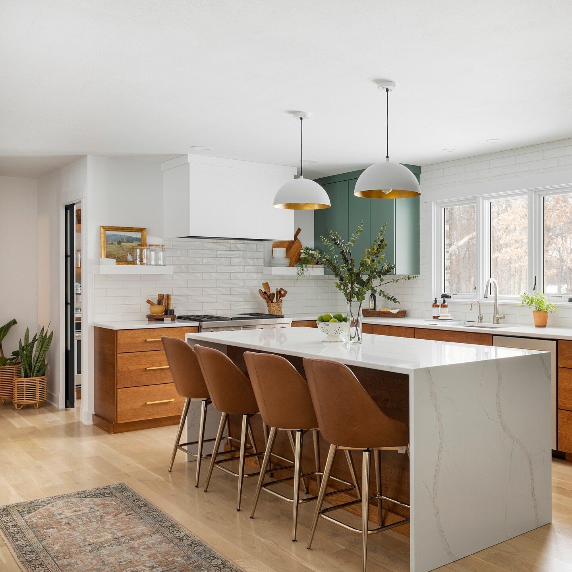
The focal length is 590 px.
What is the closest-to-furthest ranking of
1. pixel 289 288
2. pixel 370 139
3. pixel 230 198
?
1. pixel 370 139
2. pixel 230 198
3. pixel 289 288

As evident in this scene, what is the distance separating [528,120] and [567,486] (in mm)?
2590

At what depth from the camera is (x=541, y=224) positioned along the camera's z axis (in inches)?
207

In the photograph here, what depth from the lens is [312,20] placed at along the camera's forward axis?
106 inches

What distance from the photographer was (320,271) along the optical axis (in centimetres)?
688

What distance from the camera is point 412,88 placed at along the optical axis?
3.62 m

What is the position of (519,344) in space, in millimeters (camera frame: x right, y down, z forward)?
(1821, 457, 4605)

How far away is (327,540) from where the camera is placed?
2996mm

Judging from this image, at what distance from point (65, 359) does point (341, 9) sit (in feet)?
16.4

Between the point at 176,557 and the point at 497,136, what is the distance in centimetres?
396

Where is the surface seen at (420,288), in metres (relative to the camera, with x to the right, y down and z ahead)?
(1.43, 0.03, 6.29)

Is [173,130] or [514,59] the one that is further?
[173,130]

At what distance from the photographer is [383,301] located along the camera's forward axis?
263 inches

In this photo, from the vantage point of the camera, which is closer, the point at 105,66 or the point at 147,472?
the point at 105,66

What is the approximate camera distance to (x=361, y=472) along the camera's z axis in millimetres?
3342

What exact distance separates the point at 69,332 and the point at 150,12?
440 centimetres

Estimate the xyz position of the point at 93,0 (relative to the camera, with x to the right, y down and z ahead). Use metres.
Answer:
(-0.81, -1.21, 2.49)

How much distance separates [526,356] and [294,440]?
151 centimetres

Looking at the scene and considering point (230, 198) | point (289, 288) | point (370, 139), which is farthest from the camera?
point (289, 288)

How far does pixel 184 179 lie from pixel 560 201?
340cm

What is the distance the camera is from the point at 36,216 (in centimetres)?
693

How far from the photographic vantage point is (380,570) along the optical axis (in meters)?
2.68

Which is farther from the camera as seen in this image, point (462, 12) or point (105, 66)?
point (105, 66)
